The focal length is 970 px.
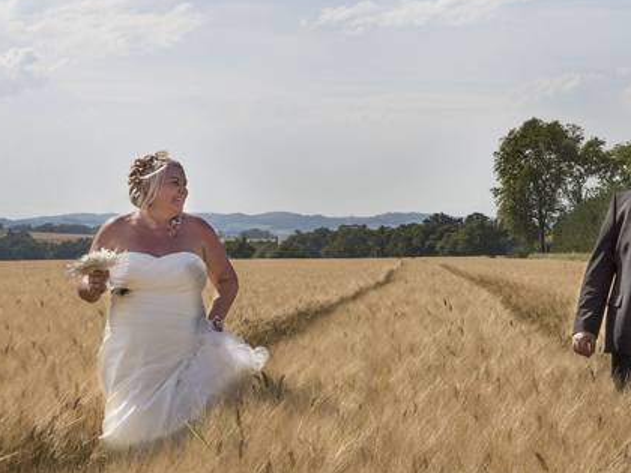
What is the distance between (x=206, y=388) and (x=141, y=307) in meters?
0.58

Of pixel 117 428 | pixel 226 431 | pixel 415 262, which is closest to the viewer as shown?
pixel 226 431

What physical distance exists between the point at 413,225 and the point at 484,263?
31.3 meters

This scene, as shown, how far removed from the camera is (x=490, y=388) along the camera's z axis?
16.0 ft

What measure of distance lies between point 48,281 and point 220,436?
55.5 ft

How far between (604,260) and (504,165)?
64.9 meters

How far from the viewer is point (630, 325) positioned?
4.66 meters

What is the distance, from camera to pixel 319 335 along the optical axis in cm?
895

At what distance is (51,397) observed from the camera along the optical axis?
5.23m

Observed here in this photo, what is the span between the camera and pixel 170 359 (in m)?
5.55

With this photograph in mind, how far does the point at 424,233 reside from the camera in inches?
2864

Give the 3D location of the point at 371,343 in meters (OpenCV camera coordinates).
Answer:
(0.43, 0.79, 7.32)

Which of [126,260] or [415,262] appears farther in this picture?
[415,262]

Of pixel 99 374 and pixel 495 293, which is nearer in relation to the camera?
pixel 99 374

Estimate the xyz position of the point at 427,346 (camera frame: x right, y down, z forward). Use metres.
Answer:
(0.81, 0.78, 6.97)

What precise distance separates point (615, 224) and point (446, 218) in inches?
2900

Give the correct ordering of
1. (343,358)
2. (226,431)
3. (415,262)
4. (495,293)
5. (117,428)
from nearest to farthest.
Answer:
(226,431) < (117,428) < (343,358) < (495,293) < (415,262)

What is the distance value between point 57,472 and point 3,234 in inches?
1951

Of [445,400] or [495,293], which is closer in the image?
[445,400]

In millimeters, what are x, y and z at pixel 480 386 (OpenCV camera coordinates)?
(849, 772, 4994)

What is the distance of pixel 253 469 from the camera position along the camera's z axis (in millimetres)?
3446

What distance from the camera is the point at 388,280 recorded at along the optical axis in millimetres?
23359

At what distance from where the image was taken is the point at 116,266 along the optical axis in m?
5.36
